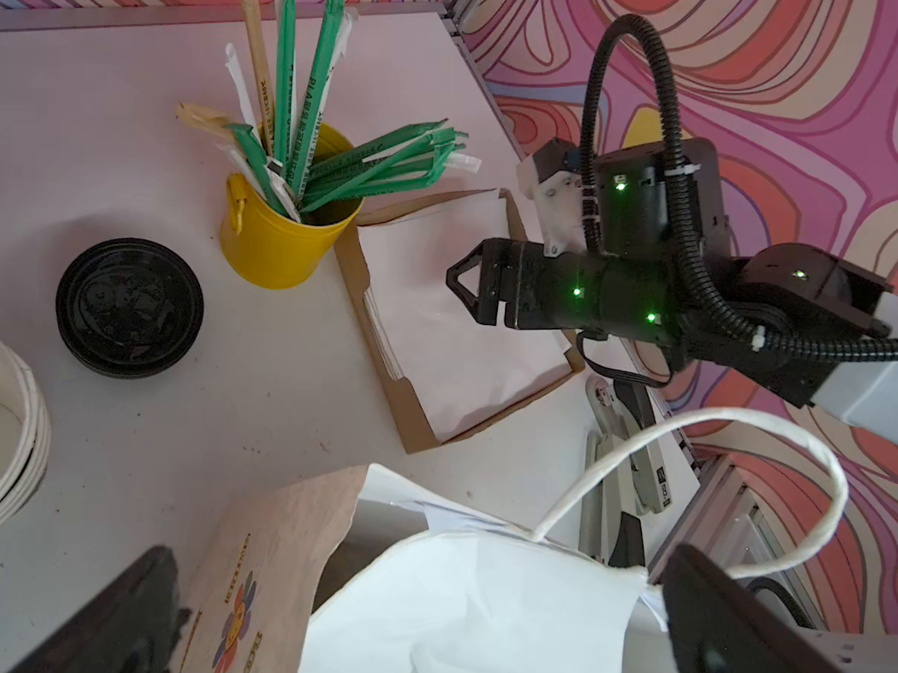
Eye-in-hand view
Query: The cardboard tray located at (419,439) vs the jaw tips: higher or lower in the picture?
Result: higher
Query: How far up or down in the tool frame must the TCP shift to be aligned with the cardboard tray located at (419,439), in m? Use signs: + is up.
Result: -0.217
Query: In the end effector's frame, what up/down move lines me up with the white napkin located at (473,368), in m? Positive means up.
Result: -0.188
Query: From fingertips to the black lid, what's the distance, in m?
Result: 0.346
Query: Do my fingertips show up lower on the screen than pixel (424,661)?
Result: no
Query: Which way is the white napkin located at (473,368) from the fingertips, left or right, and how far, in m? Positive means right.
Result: +0.053
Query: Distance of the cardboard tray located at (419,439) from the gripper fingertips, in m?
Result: 0.352
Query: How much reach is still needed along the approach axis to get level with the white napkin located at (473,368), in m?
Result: 0.338
